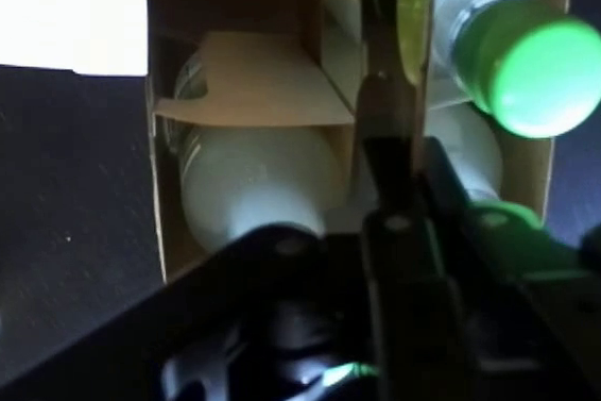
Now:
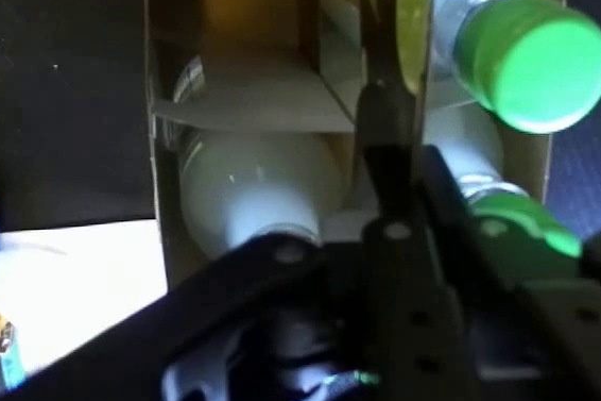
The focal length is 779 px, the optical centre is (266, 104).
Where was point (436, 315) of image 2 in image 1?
on the gripper
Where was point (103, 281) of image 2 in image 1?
out of view
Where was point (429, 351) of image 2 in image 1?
on the gripper
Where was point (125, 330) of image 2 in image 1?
on the gripper
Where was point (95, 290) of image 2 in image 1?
out of view
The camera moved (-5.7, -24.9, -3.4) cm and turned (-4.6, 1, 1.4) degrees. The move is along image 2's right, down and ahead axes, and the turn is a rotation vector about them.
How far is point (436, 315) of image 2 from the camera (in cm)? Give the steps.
Same point in image 1: it moves with the camera, so can't triangulate
Estimated depth: about 9.7 cm
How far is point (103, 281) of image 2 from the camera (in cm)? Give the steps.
Same point in image 1: out of view, so can't triangulate
Estimated depth: about 35.8 cm
